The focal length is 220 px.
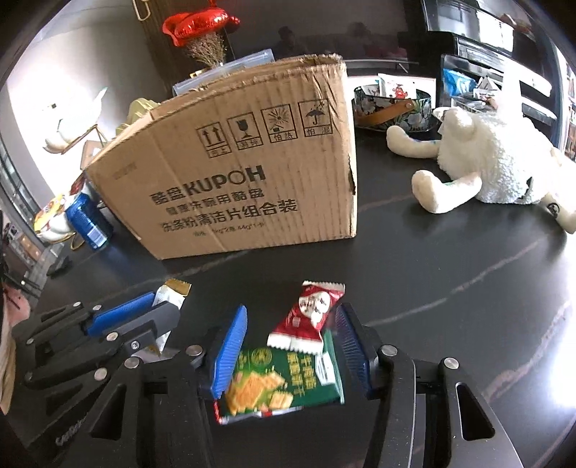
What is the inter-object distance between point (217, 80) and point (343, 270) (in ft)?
0.838

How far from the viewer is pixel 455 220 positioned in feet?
0.621

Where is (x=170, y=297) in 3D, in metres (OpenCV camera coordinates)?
(-0.078, 0.032, 0.125)

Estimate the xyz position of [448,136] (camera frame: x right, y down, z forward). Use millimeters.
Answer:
(196, -139, 200)

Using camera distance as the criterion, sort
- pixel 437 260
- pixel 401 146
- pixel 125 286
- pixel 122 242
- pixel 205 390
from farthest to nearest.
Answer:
pixel 122 242 > pixel 401 146 > pixel 125 286 > pixel 437 260 > pixel 205 390

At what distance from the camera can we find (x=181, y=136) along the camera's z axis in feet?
0.390

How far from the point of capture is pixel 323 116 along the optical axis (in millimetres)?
111

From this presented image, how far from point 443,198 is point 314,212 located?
13.3 cm

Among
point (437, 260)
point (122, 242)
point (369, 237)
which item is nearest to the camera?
point (437, 260)

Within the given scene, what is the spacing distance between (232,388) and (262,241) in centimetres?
13.2

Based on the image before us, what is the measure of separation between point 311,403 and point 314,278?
0.103 m

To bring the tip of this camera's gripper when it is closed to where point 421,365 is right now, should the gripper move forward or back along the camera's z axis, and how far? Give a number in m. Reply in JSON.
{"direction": "back", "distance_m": 0.059}

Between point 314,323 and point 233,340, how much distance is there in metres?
0.058

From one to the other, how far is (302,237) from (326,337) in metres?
0.094

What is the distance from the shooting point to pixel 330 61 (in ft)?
0.426

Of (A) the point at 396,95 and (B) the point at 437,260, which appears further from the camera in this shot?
(A) the point at 396,95

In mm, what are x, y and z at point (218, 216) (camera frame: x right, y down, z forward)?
(-62, -27, 181)

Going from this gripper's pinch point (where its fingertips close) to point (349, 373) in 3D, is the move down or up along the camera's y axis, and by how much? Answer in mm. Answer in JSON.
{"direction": "down", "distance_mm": 50}

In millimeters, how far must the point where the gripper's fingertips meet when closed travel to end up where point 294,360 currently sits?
37

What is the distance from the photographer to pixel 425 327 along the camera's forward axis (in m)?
0.138

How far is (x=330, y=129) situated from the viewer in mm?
117

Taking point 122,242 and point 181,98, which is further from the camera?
point 122,242

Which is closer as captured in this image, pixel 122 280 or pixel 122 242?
pixel 122 280

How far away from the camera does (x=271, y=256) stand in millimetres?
212

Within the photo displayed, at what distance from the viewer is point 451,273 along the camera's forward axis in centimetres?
15.7

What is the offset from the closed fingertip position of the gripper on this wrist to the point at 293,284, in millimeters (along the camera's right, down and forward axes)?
(1, -5, 60)

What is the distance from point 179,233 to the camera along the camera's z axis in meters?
0.199
